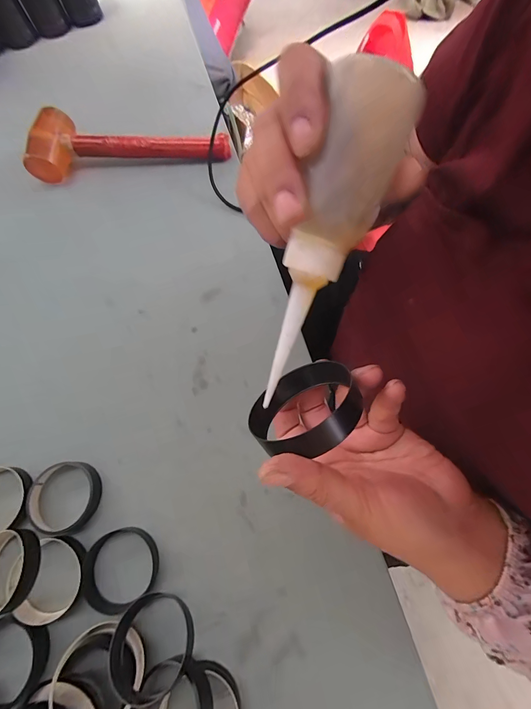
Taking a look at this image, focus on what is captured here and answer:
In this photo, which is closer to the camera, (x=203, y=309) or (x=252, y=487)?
(x=252, y=487)

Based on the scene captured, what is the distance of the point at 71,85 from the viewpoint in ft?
2.386

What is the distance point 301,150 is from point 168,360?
1.048 ft

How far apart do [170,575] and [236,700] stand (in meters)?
0.115

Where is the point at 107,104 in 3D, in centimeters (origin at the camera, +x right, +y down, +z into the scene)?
(-42.3, -67.0, 83.3)

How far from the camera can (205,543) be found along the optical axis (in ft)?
1.131

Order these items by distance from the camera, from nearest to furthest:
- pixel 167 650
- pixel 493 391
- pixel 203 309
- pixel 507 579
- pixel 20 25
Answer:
pixel 507 579, pixel 493 391, pixel 167 650, pixel 203 309, pixel 20 25

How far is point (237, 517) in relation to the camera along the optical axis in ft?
1.146

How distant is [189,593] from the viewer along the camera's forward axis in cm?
32.6

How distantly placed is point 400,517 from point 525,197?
20.0 cm

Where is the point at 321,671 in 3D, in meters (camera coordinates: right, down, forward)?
(0.052, 0.291, 0.304)

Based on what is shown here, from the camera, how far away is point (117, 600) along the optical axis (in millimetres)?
322

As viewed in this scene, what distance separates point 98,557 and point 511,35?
0.529 meters

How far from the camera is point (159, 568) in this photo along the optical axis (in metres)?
0.337

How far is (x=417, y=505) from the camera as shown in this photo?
0.175 metres

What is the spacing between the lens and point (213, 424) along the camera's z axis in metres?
0.379

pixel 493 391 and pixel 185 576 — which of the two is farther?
pixel 185 576

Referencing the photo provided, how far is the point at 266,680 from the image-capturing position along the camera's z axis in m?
0.301

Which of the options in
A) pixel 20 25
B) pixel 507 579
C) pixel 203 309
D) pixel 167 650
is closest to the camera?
pixel 507 579

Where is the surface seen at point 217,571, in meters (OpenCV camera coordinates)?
(-0.049, 0.220, 0.334)

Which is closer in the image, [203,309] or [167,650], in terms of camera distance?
[167,650]

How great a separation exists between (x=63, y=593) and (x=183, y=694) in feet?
0.482

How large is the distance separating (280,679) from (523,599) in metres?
0.240
